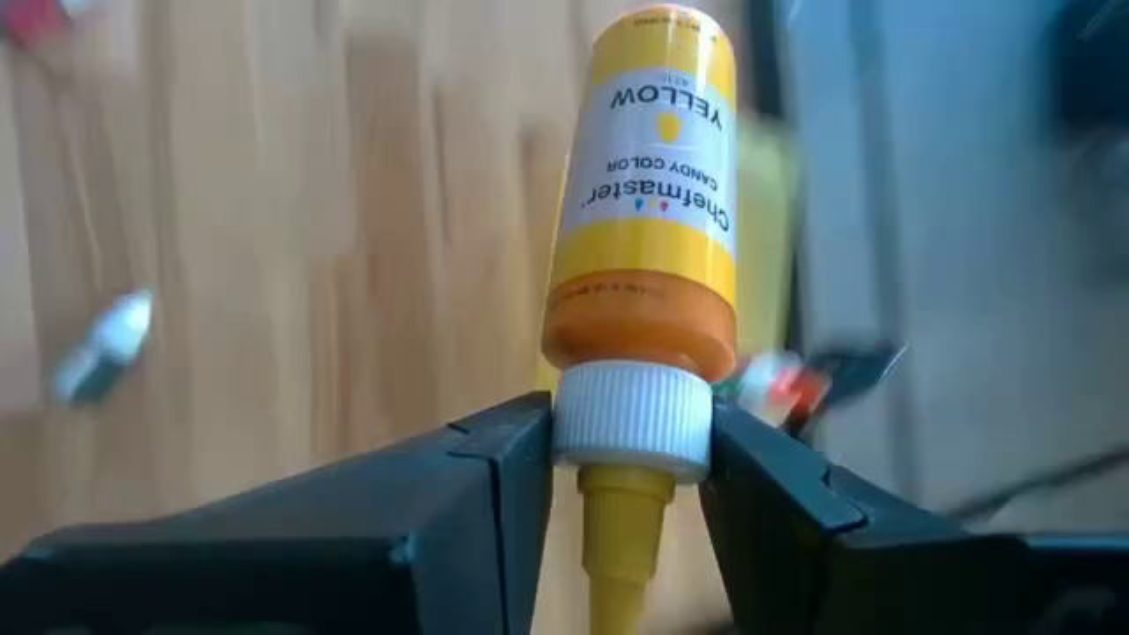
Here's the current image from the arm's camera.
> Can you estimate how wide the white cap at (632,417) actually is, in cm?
1.5 centimetres wide.
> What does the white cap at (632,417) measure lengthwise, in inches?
Around 1.0 inches long.
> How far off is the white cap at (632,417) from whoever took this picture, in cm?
Around 8.6 centimetres.
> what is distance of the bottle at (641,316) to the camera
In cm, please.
9.0 centimetres or so.
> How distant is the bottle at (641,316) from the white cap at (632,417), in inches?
About 0.6 inches, straight-line.
